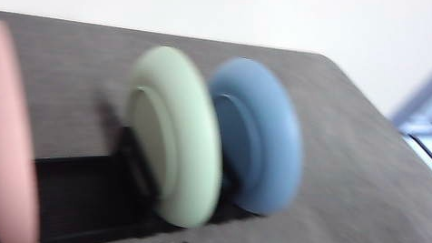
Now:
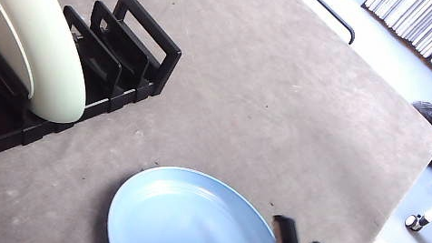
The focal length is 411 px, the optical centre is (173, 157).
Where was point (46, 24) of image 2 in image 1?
[198, 144]
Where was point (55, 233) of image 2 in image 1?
out of view
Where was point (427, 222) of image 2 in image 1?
out of view
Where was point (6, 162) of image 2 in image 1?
out of view
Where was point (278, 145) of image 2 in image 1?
out of view
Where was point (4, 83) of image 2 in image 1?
[137, 181]
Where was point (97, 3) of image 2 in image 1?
hidden
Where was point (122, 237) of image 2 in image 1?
out of view
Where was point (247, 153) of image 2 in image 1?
out of view
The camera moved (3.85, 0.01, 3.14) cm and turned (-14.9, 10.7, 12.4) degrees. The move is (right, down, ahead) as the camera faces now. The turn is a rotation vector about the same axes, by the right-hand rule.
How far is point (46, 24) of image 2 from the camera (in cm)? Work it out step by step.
Same point in image 1: (198, 144)
Lens distortion: small
Without the rotation = (198, 144) rotated by (14.9, -10.7, -12.4) degrees = (105, 37)
Disparity in x = 105 - 46 = 59 px
Pixels from centre = 105 - 173 = -68 px
Depth = (focal length * move right - pixels from centre * move ahead) / disparity = (411 * 3.85 - (-68) * 3.14) / 59 = (1582.35 - (-213.52)) / 59 = 1795.87 / 59 = 30.4 cm
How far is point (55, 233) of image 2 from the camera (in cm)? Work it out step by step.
Same point in image 1: out of view, so can't triangulate
Estimated depth ≈ 40.6 cm
